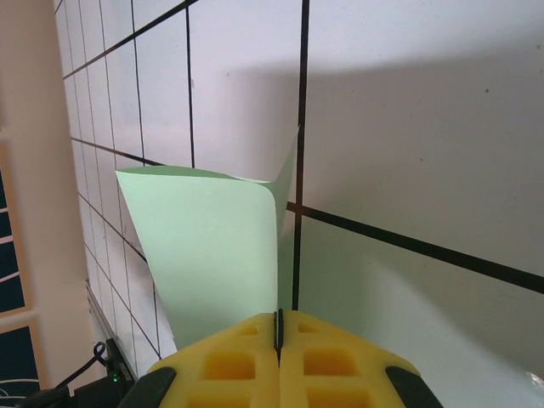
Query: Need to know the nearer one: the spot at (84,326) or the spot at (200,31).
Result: the spot at (200,31)
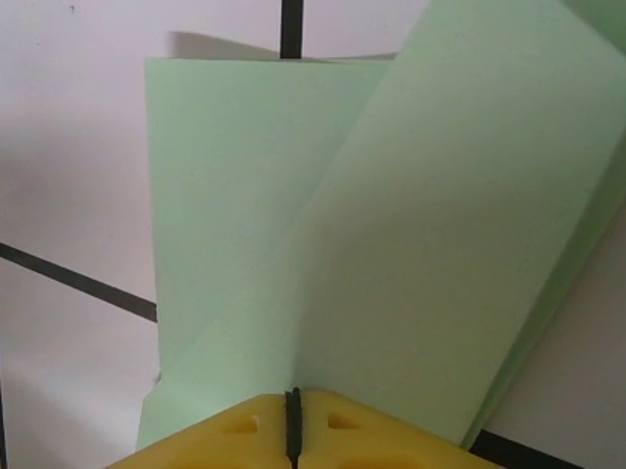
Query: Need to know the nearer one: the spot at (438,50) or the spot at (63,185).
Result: the spot at (438,50)
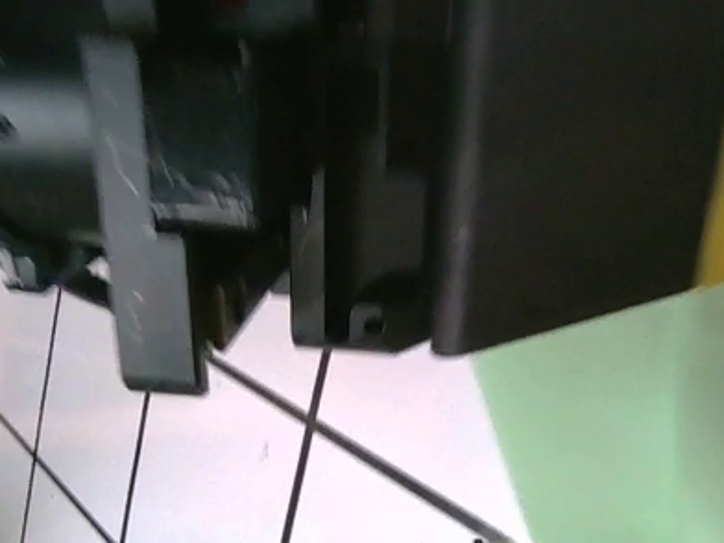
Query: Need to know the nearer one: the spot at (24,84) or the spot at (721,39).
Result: the spot at (721,39)
